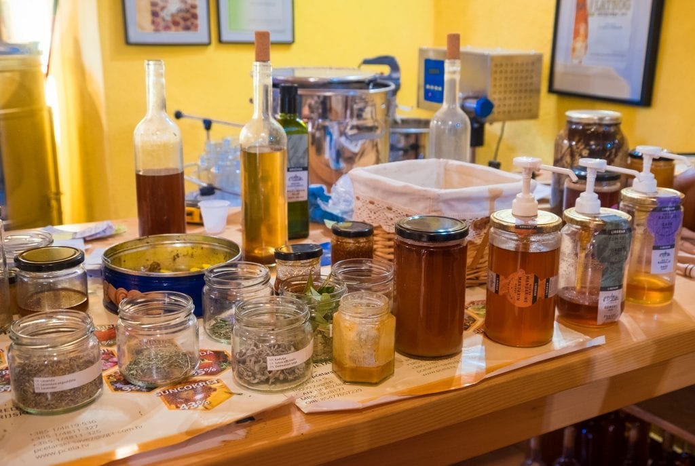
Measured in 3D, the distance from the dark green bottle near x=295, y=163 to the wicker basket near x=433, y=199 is 0.36 m.
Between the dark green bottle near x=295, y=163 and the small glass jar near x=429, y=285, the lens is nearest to the small glass jar.
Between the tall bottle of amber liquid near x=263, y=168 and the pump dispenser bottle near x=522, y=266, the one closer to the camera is the pump dispenser bottle.
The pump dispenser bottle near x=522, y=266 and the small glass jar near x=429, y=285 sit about 0.12 m from each other.
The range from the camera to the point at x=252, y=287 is 1.34 m.
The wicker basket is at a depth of 1.39 m.
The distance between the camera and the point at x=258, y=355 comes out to 1.21 m.
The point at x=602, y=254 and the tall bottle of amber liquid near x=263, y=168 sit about 0.50 m from each other.
